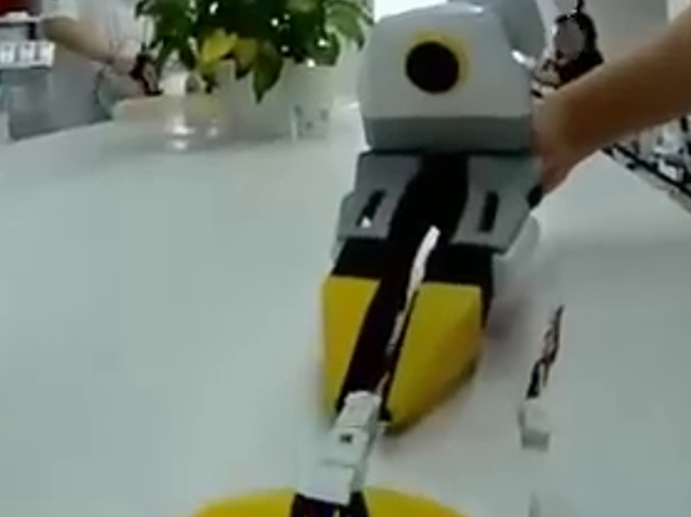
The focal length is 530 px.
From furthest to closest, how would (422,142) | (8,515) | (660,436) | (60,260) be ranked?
(60,260) > (422,142) > (660,436) > (8,515)

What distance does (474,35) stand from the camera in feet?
0.628

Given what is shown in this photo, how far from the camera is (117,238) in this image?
1.100ft

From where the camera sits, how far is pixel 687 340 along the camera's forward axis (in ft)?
0.663

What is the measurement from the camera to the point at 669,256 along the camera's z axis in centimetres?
30.9

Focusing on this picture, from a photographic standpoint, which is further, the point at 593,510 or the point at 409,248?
the point at 409,248

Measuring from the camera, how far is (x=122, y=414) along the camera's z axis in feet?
0.524

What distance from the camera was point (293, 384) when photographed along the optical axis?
0.598ft

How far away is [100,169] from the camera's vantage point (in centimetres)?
59.1

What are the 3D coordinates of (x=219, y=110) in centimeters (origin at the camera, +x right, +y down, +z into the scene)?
(-19.0, -22.3, 74.7)

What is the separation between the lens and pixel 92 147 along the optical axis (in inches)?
31.91

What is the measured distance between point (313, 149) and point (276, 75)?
137mm

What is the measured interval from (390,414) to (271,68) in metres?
0.655

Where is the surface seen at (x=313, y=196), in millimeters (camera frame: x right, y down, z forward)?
(-27, -53, 442)

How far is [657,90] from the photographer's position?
0.296 meters

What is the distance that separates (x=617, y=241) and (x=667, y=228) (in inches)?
3.13

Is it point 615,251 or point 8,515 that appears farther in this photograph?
point 615,251

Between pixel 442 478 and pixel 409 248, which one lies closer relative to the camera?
pixel 442 478

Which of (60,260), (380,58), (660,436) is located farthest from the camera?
(60,260)

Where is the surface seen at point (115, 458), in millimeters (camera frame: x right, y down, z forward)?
(-69, 61, 139)

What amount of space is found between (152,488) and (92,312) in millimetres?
127

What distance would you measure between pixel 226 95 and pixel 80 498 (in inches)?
27.25

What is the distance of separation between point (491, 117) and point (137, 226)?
0.268 m
